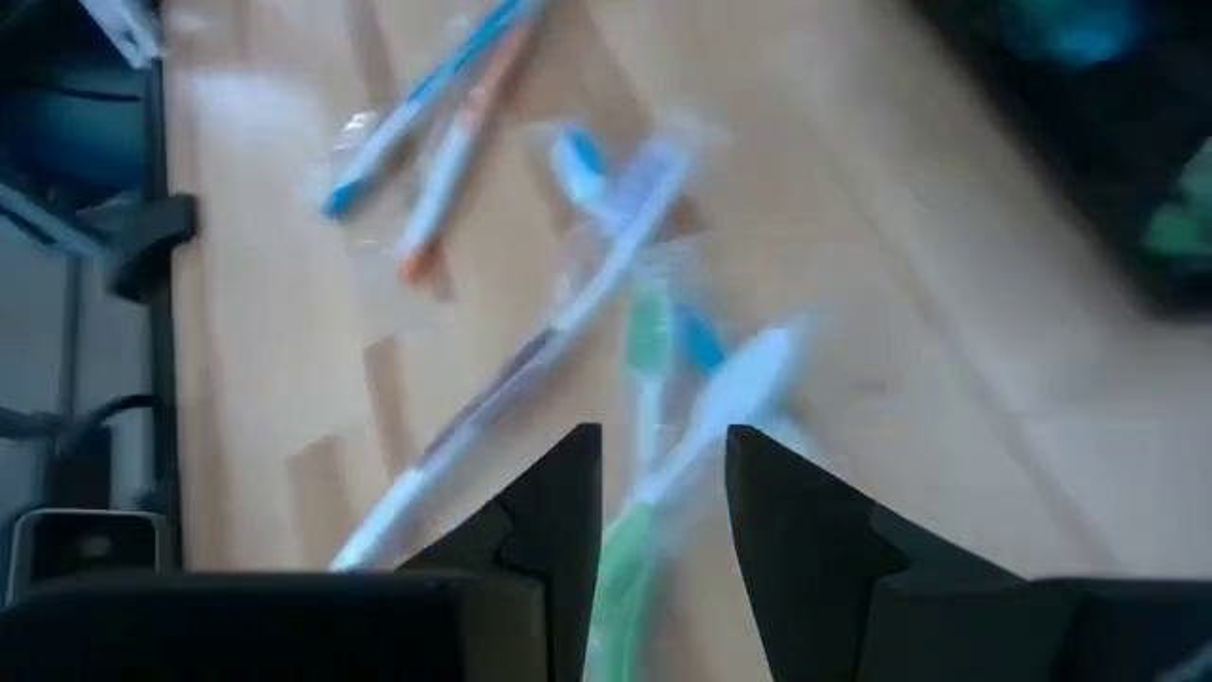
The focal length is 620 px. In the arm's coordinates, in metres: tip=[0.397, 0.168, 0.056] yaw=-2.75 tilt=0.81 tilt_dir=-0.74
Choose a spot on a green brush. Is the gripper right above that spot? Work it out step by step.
Green brush: at (644, 410)
Spot straight below the gripper: (744, 491)
Gap right in the image: about -0.027 m
Gap up in the image: about 0.024 m
Image right, in the arm's axes = (cos(yaw), sin(yaw)) = (cos(-2.75), sin(-2.75)) = (-0.924, -0.382)
Image up, in the arm's axes = (-sin(yaw), cos(yaw)) = (0.382, -0.924)
Move = gap right * image right + gap up * image up = -0.027 * (-0.924, -0.382) + 0.024 * (0.382, -0.924) = (0.034, -0.012) m
New position = tip + move = (0.397, 0.168) + (0.034, -0.012) = (0.431, 0.156) m
Length of the move = sqrt(0.034^2 + (-0.012)^2) = 0.036 m
Lined up (within 0.02 m)? 0.036 >= 0.02, so no
